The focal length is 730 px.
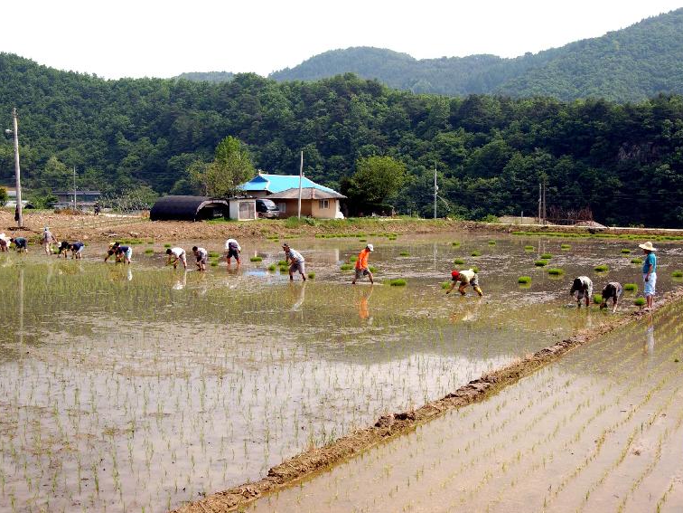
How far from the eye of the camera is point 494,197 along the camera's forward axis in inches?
2998

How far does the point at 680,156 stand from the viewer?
68770mm

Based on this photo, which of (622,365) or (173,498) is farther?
(622,365)

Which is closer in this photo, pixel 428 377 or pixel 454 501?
pixel 454 501

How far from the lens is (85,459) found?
25.7 ft

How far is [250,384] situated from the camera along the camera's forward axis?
1081cm

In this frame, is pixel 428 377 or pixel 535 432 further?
pixel 428 377

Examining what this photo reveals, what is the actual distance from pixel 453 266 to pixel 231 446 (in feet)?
72.1

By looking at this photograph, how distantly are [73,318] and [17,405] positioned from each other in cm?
665

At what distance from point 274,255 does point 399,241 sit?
49.2 feet

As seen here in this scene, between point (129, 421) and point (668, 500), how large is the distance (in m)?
6.08

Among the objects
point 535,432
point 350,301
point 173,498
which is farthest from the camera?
point 350,301

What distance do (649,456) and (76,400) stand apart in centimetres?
719

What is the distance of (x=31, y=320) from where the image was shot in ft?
51.7

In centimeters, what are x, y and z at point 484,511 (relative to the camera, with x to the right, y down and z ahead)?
(132, 234, 677)

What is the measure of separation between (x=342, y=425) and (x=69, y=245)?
2394 centimetres

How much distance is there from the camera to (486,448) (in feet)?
27.4

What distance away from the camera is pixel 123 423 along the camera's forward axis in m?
8.95

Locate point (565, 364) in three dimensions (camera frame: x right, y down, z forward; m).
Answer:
(3.73, 1.79, 12.30)

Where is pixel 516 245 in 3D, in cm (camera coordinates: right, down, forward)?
(1044, -65, 4401)

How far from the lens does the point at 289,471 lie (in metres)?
7.50

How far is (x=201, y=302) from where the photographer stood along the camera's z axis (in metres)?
18.5

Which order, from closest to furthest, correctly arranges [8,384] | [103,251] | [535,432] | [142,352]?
[535,432]
[8,384]
[142,352]
[103,251]
